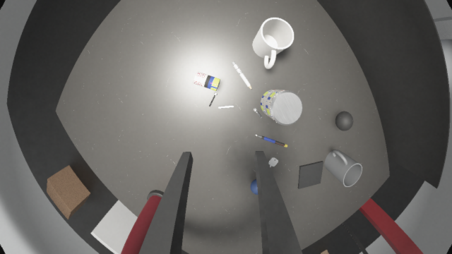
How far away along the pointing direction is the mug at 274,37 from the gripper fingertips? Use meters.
0.332

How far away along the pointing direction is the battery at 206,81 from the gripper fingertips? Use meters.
0.258

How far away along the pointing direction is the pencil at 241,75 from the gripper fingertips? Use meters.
0.288

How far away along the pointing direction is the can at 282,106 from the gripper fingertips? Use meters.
0.167

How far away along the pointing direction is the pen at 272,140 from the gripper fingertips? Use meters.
0.210

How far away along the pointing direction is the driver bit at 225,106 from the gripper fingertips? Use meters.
0.253

